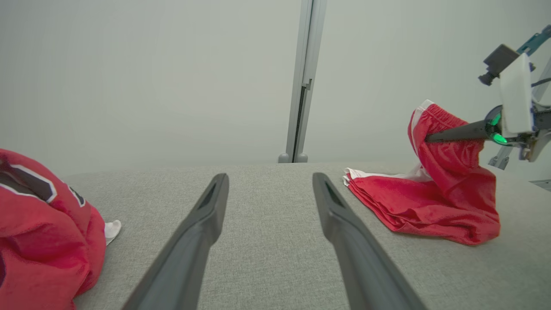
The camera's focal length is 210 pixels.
**Next: depth of the point at (409, 106) minus depth of the point at (451, 177). [m] Number only.**
0.482

**For this image, determine the depth of the point at (61, 71). [m] Number only.**
0.532

**Give the depth of the point at (73, 177) relative to the camera. [m] Number only.**
0.358

**What is the direct line distance between the point at (61, 71) and the point at (409, 106) (m)? Number only.**
1.100

**From the camera, how far is the point at (301, 103) (m)? Number only.**
0.713

**What depth would a depth sensor at the camera report for the point at (407, 260) (m)? Number only.**
0.238

**How far back from the lens is the point at (192, 66) (m)? Number only.**
0.595

